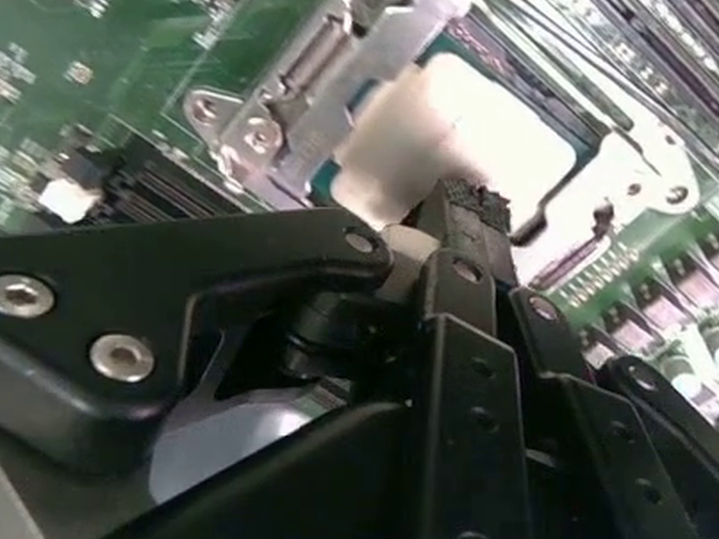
Estimate depth: the square silver-grey cpu at (495,129). In inches, please. 5.8
Work out how far pixel (207,113) is from the camera's viewpoint. In inches, please. 6.3
how far away is pixel (405,190) from the camera in this shot
In inches, please. 6.3
